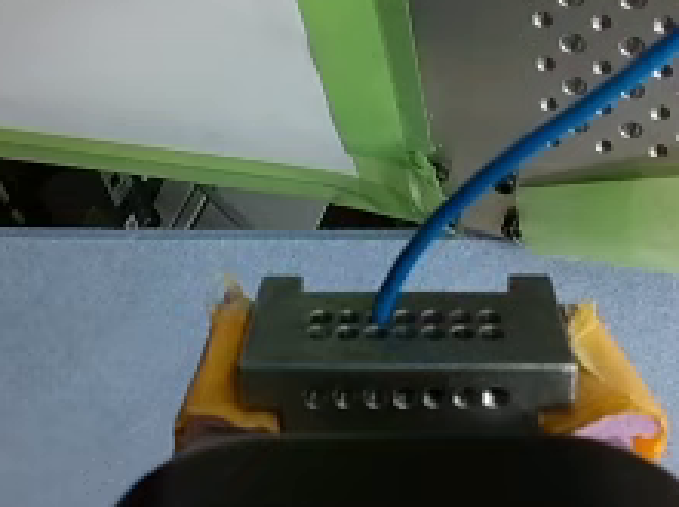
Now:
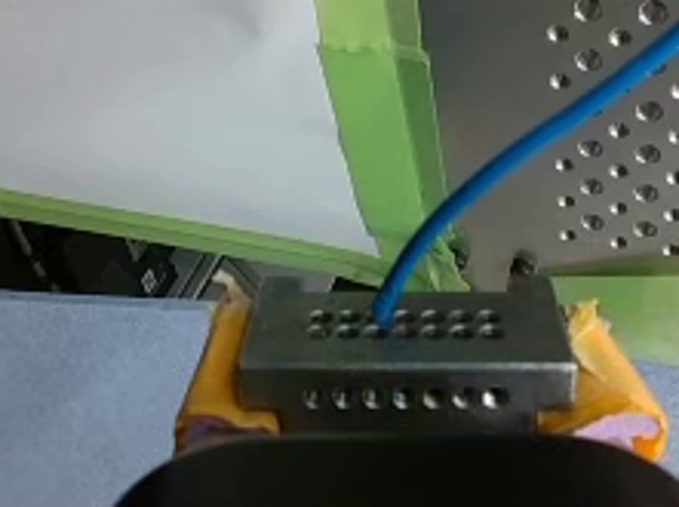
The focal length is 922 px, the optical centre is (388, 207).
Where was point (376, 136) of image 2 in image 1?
[348, 44]
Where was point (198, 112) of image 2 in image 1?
[160, 27]
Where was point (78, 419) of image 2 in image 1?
[59, 358]
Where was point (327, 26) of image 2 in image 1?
out of view
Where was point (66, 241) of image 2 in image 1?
[43, 187]
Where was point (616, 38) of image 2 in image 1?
out of view
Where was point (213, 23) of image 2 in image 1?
out of view
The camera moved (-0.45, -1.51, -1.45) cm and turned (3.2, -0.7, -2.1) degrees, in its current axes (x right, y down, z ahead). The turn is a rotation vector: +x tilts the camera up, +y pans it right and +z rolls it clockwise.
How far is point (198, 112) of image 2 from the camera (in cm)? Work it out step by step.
In image 1: (160, 27)
Lens distortion: small
With the camera's turn undone = (160, 27) rotated by (-3.2, 0.7, 2.1) degrees = (180, 72)
Disparity in y = 72 − 112 = -40 px
Pixels from centre = 72 − 207 = -135 px
Depth = (focal length × move down − pixels from centre × move ahead) ÷ disparity = (922 × (-1.51) − (-135) × (-1.45)) ÷ (-40) = (-1392.22 − 195.75) ÷ (-40) = -1587.97 ÷ (-40) = 39.7 cm
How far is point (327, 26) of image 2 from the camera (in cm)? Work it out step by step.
In image 1: out of view, so can't triangulate
Estimated depth ≈ 33.9 cm
